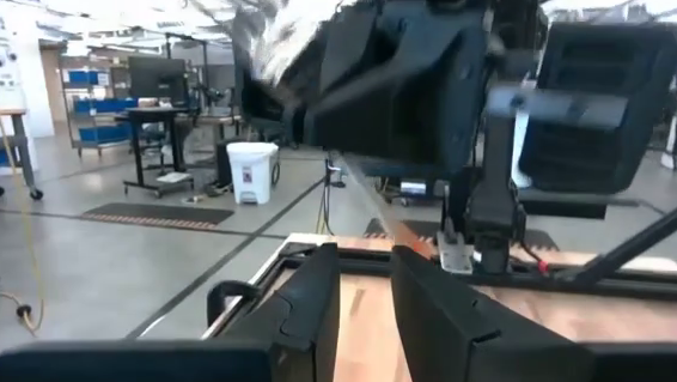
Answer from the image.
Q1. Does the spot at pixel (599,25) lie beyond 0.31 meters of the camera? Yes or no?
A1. no

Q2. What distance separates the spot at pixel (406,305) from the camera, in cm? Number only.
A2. 8.8

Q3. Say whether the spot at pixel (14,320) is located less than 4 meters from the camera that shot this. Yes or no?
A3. yes

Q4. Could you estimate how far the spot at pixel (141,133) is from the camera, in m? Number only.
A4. 4.591

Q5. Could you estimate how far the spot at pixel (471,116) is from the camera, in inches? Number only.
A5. 5.9

